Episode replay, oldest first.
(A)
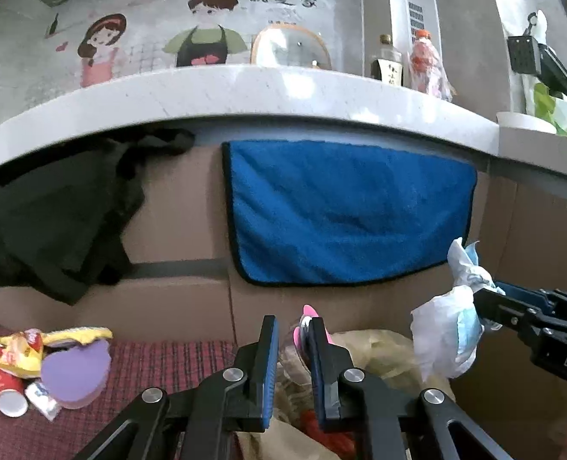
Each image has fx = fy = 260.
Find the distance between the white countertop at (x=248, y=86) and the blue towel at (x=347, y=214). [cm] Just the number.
17.7

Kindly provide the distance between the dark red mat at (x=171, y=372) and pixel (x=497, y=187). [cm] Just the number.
55.8

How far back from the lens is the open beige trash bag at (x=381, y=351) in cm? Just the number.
30.6

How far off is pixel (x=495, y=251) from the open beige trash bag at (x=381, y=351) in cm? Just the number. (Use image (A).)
26.3

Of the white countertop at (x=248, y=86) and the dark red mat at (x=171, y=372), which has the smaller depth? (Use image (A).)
white countertop

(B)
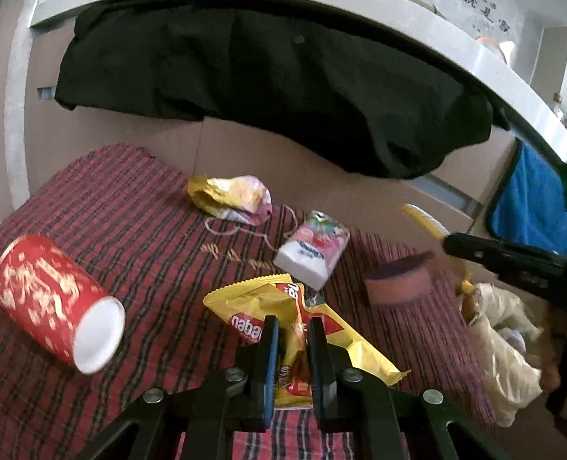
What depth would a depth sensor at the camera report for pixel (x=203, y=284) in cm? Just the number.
21.4

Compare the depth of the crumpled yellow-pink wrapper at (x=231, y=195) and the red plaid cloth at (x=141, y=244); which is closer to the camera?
red plaid cloth

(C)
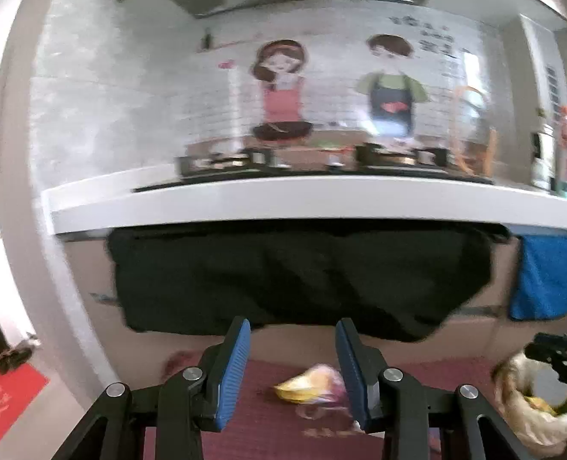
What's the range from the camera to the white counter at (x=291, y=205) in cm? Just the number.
33.9

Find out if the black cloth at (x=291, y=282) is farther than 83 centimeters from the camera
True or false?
False.

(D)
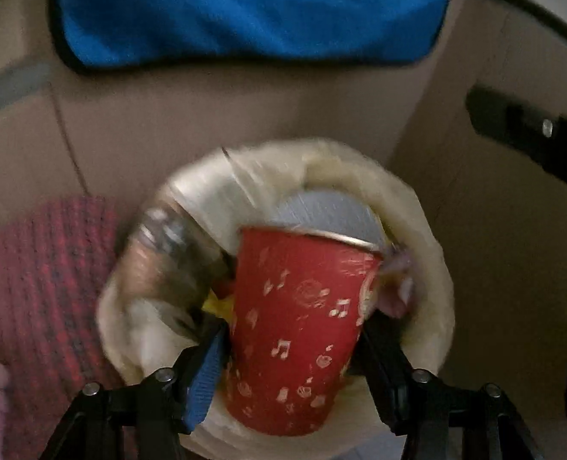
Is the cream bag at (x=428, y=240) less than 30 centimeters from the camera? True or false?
True.

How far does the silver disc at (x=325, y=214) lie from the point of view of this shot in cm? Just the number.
21.8

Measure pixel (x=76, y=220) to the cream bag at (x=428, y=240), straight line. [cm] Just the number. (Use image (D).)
27.9

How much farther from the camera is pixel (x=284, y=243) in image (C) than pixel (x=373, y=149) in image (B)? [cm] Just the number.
9.2

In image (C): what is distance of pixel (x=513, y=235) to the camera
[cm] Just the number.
31.1

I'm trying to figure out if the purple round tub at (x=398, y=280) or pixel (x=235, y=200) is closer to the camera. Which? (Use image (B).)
purple round tub at (x=398, y=280)

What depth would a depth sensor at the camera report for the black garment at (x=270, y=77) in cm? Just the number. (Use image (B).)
27.3

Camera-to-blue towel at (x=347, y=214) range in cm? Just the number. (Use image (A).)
29.9

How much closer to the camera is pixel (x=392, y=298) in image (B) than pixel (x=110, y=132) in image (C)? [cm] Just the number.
39.2

